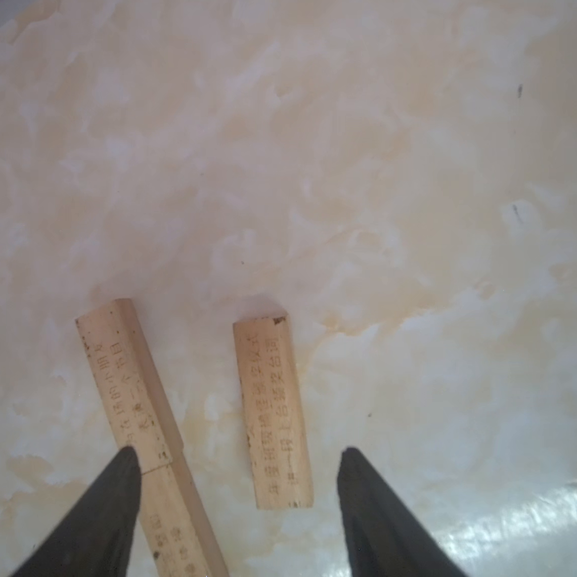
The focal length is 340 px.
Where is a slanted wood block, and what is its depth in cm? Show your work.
Position in the image: (173, 517)
Edge pixels: (145, 536), (206, 514)
Size in pixels = √((206 - 145)² + (536 - 514)²) = 65 px
Physical size ≈ 2.8 cm
Depth = focal length × physical size / size in pixels = 340 × 2.8 / 65 = 14.6 cm
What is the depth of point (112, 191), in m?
0.18
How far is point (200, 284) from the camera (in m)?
0.17
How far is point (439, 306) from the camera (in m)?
0.14
